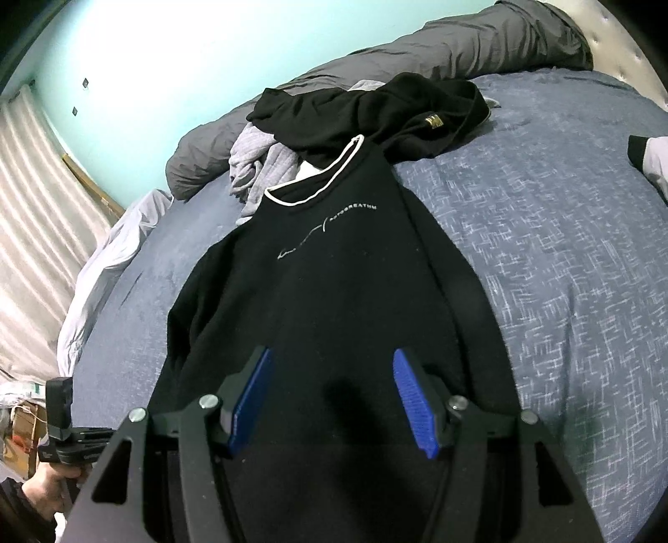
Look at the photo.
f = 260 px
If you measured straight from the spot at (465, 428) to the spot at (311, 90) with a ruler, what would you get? Just about 918 millimetres.
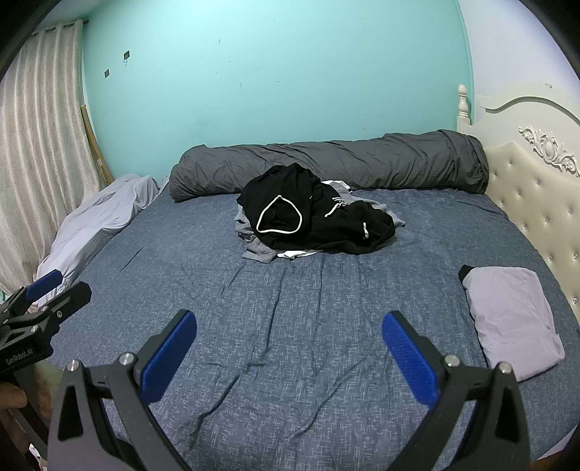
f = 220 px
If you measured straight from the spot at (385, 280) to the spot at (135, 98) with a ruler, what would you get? Just about 1931 millimetres.
